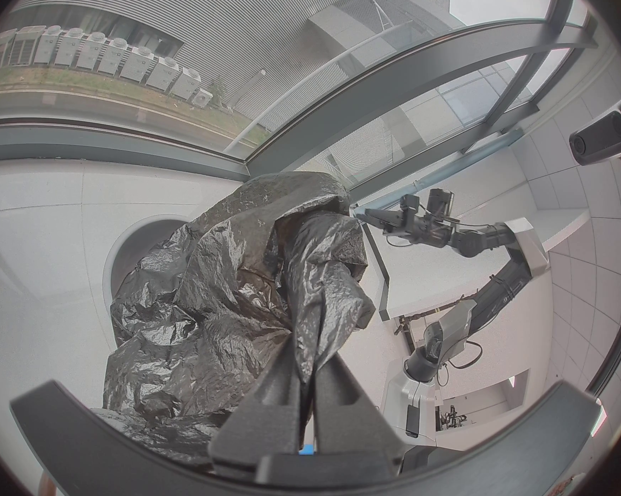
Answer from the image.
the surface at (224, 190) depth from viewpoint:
0.70 metres
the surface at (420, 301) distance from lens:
1.84 metres
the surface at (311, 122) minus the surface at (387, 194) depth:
-1.90 metres
